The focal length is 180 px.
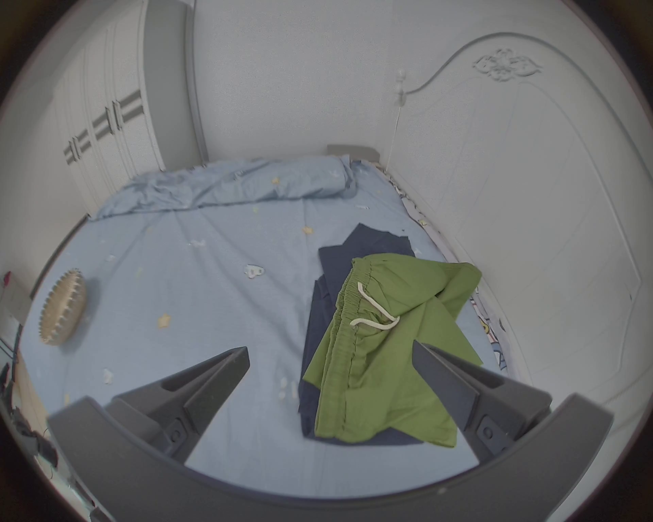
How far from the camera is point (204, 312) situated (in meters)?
0.306

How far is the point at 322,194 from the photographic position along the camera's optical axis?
2.046ft

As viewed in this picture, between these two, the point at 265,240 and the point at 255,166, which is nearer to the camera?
the point at 265,240

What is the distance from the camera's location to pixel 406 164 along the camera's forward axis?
2.367 feet

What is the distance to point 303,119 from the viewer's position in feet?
3.896

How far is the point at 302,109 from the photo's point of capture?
112.7cm

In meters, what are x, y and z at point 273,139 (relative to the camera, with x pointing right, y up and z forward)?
(-0.444, 1.042, 1.287)

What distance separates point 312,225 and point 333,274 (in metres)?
0.198

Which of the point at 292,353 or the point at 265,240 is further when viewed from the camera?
the point at 265,240

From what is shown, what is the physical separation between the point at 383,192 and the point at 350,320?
616mm

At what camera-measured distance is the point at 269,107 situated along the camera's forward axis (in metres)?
1.093

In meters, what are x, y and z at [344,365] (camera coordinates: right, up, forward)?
(0.023, -0.132, 0.204)

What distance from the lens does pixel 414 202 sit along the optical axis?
0.676 metres

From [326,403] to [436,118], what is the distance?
83.0 centimetres

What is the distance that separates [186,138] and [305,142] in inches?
40.62

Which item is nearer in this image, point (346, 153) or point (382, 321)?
point (382, 321)

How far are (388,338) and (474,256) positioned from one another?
360 mm

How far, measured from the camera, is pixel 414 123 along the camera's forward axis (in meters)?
0.596

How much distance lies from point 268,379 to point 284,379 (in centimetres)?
2.6

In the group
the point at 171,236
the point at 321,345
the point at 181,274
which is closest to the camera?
the point at 321,345

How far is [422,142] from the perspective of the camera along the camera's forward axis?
1.858 feet

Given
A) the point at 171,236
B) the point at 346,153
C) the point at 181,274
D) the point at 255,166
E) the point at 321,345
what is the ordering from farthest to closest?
the point at 346,153 > the point at 255,166 > the point at 171,236 > the point at 181,274 > the point at 321,345

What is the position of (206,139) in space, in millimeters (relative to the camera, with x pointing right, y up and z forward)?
(-1080, 1102, 1209)
